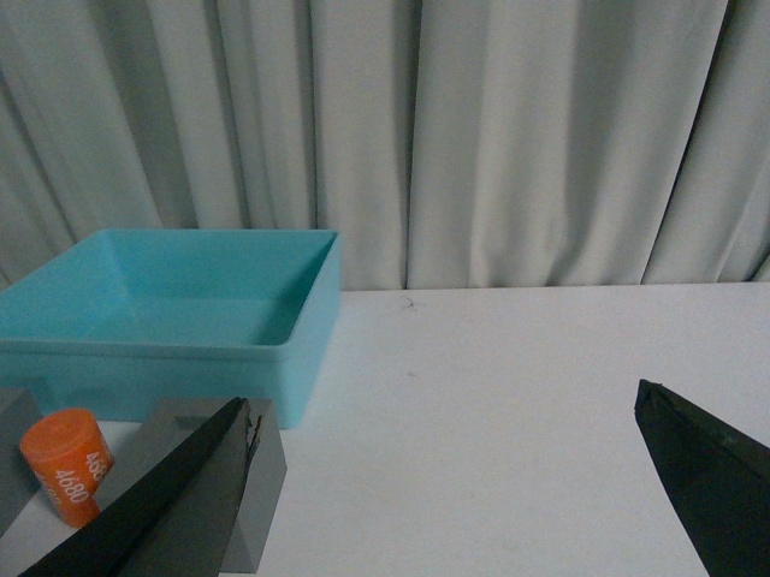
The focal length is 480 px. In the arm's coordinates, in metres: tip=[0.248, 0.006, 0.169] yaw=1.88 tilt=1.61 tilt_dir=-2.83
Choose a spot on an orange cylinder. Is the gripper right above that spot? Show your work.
Orange cylinder: at (67, 464)
Going straight down, the gripper lands: below the picture
Gap right in the picture: about -0.237 m
Gap up in the picture: about 0.160 m
Picture right, in the arm's axes = (cos(yaw), sin(yaw)) = (cos(1.88), sin(1.88)) = (-0.304, 0.953)
Picture up, in the arm's axes = (-sin(yaw), cos(yaw)) = (-0.953, -0.304)
Move = gap right * picture right + gap up * picture up = -0.237 * (-0.304, 0.953) + 0.160 * (-0.953, -0.304) = (-0.080, -0.275) m
New position = tip + move = (0.248, 0.006) + (-0.080, -0.275) = (0.168, -0.269) m
Length of the move = sqrt((-0.080)^2 + (-0.275)^2) = 0.286 m
Lined up (within 0.02 m)? 0.286 >= 0.02, so no
